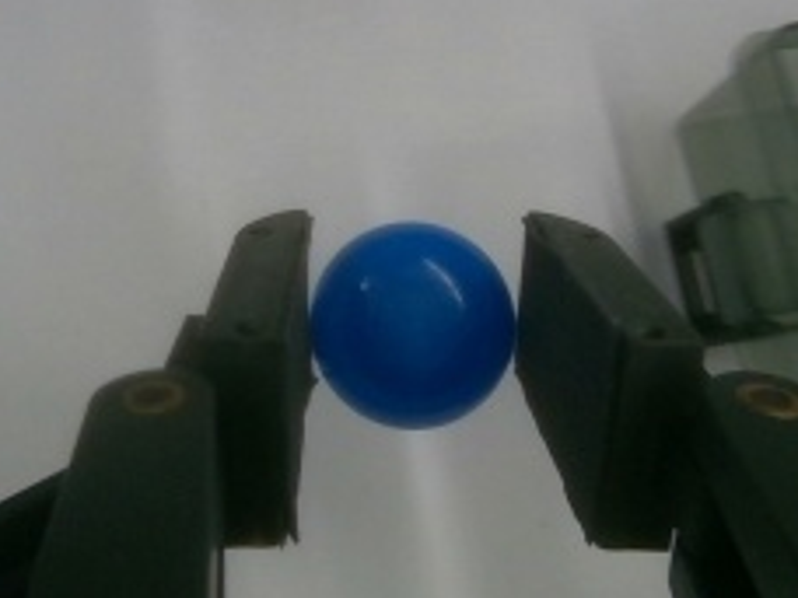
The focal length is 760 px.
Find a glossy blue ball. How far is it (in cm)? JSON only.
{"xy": [411, 312], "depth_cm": 8.6}
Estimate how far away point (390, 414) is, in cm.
8.9
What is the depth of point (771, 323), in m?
0.133
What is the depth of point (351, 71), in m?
0.171
